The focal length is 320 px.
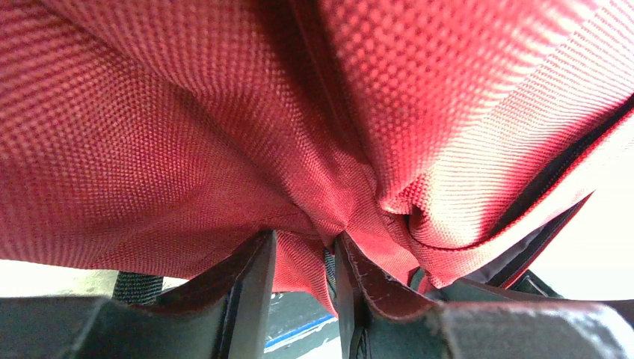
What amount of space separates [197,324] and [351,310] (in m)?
0.05

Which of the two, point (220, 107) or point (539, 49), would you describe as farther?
point (220, 107)

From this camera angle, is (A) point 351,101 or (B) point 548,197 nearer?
(A) point 351,101

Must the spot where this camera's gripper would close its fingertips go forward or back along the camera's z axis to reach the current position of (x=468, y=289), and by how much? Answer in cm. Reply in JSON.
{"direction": "forward", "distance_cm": 8.1}

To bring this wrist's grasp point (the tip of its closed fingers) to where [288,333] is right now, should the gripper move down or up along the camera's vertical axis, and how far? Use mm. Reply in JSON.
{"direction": "down", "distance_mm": 97}

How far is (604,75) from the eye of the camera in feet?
0.29

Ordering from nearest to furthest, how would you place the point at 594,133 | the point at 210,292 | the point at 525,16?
1. the point at 525,16
2. the point at 210,292
3. the point at 594,133

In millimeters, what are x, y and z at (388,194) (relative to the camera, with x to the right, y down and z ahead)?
(19, 4, 91)

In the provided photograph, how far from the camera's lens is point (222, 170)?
0.346ft

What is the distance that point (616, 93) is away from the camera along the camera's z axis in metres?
0.09

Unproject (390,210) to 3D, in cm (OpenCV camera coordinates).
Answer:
(2.2, 0.9, 10.3)

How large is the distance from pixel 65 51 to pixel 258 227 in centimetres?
8.6

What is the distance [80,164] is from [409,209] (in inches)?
3.60

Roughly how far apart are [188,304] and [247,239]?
0.07 metres

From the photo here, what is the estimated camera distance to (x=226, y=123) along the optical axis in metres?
0.09

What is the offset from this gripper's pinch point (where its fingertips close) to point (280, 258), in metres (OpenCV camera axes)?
(-0.011, 0.011, 0.001)

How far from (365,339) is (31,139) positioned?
83mm

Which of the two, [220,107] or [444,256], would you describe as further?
[444,256]

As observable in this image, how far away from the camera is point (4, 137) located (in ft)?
0.22

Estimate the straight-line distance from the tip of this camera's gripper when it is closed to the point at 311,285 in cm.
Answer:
2.8

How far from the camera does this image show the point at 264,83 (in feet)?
0.25

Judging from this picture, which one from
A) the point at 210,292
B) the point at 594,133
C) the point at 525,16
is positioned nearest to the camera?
the point at 525,16

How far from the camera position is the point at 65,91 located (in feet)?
0.22

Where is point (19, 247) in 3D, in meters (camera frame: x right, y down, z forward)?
(-0.075, 0.017, 0.079)

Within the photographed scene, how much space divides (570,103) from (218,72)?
0.325 feet

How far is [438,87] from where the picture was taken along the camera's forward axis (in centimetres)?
6.4

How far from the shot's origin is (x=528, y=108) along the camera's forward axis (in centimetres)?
9.3
